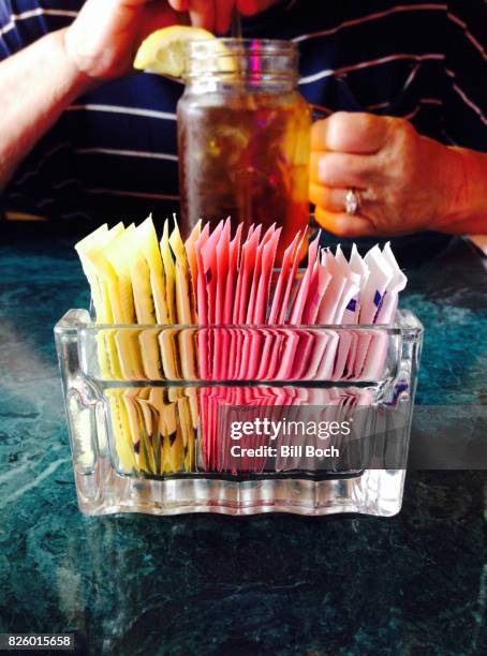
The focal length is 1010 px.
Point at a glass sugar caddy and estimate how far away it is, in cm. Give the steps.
Position in the image: (238, 416)
Edge pixels: (68, 413), (409, 416)
Size in pixels = sqrt((409 - 68)**2 + (416 - 413)**2) = 341 px
Physical size ~ 10.8 cm
Distance from the camera = focal length * physical size / size in pixels = 1010 * 10.8 / 341 = 32.0 cm
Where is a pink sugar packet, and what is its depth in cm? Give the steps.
Position in the image: (221, 304)
Edge pixels: (219, 379), (227, 219)
Size in pixels = sqrt((227 - 219)**2 + (379 - 219)**2) = 160 px
Physical size ~ 4.9 cm
Distance from the camera = focal length * physical size / size in pixels = 1010 * 4.9 / 160 = 30.9 cm
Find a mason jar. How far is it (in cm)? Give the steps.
Position in the image: (244, 135)
Edge pixels: (237, 39), (248, 225)
Size in pixels = sqrt((248 - 237)**2 + (225 - 39)**2) = 186 px
Physical size ~ 9.4 cm
Distance from the camera = focal length * physical size / size in pixels = 1010 * 9.4 / 186 = 51.0 cm
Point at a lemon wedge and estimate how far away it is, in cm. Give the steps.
Position in the image: (168, 49)
Edge pixels: (134, 66), (210, 32)
Size in pixels = sqrt((210 - 134)**2 + (66 - 32)**2) = 83 px
Physical size ~ 4.4 cm
Distance from the camera = focal length * physical size / size in pixels = 1010 * 4.4 / 83 = 53.5 cm
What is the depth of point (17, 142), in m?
0.667
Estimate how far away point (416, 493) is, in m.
0.335
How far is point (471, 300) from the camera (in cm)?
49.5
